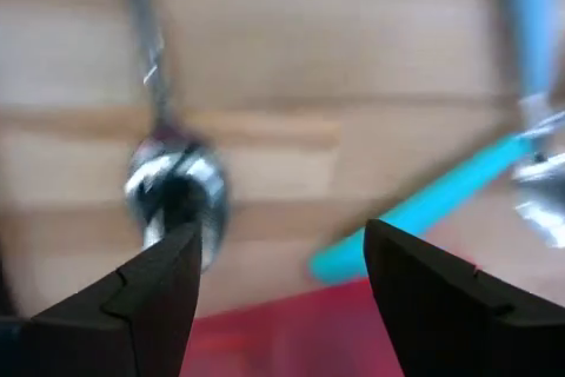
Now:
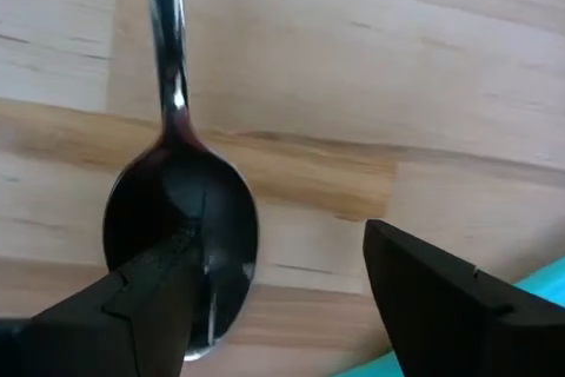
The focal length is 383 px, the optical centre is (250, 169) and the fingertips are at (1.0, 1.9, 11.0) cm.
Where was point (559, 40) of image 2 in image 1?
[457, 10]
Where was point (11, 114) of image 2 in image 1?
[74, 117]
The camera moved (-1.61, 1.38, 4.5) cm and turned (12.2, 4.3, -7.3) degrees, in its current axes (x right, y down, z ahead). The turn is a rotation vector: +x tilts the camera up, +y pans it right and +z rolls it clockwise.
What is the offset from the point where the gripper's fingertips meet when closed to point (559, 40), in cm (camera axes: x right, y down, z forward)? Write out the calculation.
Same point in image 1: (457, 10)
Lens distortion: small
With the camera's turn undone = (457, 10) rotated by (-12.2, -4.3, 7.3) degrees = (423, 126)
Disparity in x = 423 - 559 = -136 px
Pixels from centre = 423 - 250 = 173 px
Depth = (focal length * move right - pixels from centre * move ahead) / disparity = (383 * (-1.61) - 173 * 4.5) / (-136) = (-616.63 - 778.5) / (-136) = -1395.13 / (-136) = 10.3 cm
Right of the camera: about 8.5 cm
Down from the camera: about -3.5 cm
From the fingertips = (right, down, depth) - fingertips = (8.5, -3.5, 10.3) - (1.0, 1.9, 11.0) = (7.5, -5.4, -0.7) cm
Between the fingers? no
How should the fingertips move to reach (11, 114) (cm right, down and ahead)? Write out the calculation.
Same point in image 1: (74, 117)
Lens distortion: small
With the camera's turn undone = (74, 117) rotated by (-12.2, -4.3, 7.3) degrees = (44, 174)
Disparity in y = 174 - 114 = 60 px
Pixels from centre = 174 - 169 = 5 px
Depth = (focal length * move down - pixels from centre * move ahead) / disparity = (383 * 1.38 - 5 * 4.5) / 60 = (528.54 - 22.5) / 60 = 506.04 / 60 = 8.4 cm
Right of the camera = (x - centre x) * depth / focal length = (11 - 250) * 8.4 / 383 = -5.2 cm
Down from the camera = (y - centre y) * depth / focal length = (114 - 169) * 8.4 / 383 = -1.2 cm
From the fingertips = (right, down, depth) - fingertips = (-5.2, -1.2, 8.4) - (1.0, 1.9, 11.0) = (-6.2, -3.1, -2.6) cm
Between the fingers? no
